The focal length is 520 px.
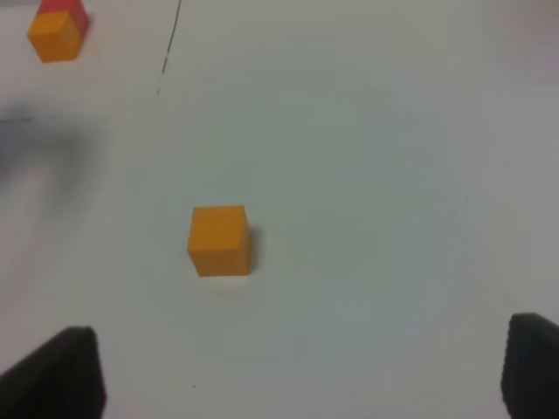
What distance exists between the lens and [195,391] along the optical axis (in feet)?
1.181

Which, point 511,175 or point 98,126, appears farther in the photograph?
point 98,126

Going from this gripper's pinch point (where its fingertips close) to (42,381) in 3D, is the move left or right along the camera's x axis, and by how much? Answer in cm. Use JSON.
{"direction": "left", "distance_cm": 4.6}

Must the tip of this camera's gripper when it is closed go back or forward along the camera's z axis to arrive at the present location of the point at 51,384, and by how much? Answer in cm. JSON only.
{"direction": "back", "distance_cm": 2.3}

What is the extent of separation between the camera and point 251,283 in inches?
16.04

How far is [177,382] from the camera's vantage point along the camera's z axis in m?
0.365

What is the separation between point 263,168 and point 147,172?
11.0cm

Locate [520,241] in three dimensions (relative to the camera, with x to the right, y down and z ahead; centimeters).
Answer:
(18.4, 2.2, 40.4)

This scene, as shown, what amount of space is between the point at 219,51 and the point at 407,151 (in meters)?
0.258

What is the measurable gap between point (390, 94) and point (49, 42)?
0.388 m

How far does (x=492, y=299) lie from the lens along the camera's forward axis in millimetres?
377

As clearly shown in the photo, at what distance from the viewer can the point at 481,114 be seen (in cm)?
49.3

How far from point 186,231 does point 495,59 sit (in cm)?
35.6

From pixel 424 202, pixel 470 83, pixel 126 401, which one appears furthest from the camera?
pixel 470 83

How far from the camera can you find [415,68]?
54.5 centimetres

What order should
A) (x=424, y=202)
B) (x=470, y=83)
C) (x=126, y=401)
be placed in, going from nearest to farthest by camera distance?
(x=126, y=401) < (x=424, y=202) < (x=470, y=83)

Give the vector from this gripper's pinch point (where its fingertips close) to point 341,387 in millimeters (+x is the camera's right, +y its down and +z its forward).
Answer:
(38, 85, 231)

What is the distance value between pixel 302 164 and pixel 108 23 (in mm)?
360

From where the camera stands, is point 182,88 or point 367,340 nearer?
point 367,340

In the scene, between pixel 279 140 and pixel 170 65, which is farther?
pixel 170 65

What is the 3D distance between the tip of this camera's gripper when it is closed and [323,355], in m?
0.256

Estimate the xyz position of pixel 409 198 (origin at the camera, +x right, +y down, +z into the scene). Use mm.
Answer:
(110, -12, 441)

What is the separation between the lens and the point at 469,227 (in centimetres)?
41.7

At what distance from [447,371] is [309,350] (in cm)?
9.2

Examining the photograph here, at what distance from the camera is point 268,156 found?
49.1cm

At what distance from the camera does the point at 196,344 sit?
0.381 m

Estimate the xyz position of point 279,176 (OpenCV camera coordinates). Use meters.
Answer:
(0.001, -0.033, 0.474)
